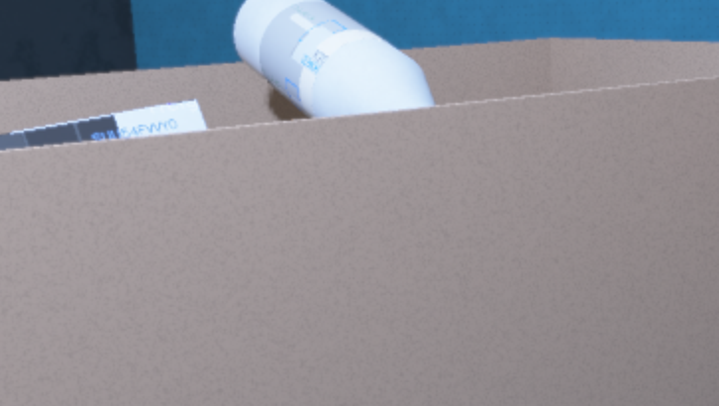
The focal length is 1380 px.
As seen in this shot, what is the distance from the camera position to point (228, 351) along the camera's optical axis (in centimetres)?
49.7

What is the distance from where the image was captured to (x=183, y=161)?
0.483 m

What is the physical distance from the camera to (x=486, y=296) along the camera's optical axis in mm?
539

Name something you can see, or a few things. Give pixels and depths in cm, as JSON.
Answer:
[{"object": "bottle", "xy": [323, 56], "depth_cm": 75.8}]

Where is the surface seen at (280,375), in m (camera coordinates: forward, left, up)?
(0.507, 0.028, -0.062)

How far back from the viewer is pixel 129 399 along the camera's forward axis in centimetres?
48.5

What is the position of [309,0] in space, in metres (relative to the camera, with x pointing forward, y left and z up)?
(0.821, 0.028, 0.119)

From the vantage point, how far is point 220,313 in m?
0.495

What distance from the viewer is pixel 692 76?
848mm

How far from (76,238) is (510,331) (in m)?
0.173

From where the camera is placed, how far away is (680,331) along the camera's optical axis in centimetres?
58.1

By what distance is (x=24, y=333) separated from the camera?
468 mm
